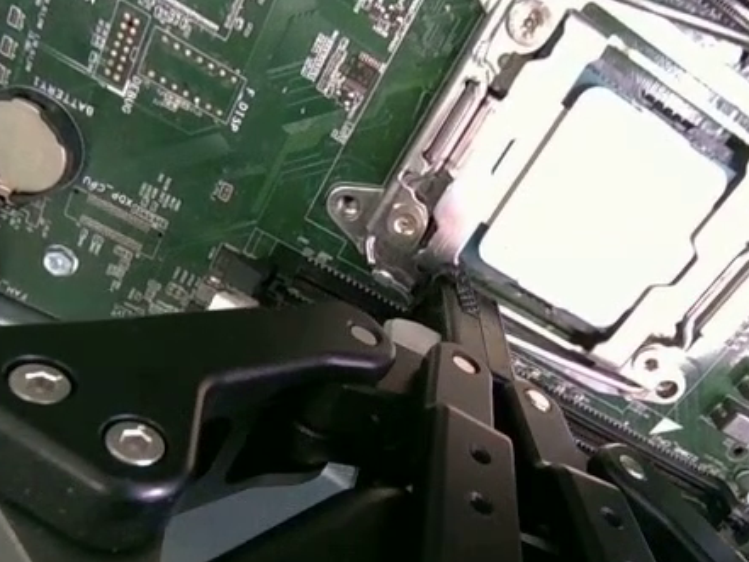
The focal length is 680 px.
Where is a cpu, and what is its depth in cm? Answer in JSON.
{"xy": [613, 206], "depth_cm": 14.4}
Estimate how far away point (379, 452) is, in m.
0.114
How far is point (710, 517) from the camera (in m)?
0.189
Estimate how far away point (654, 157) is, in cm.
13.8
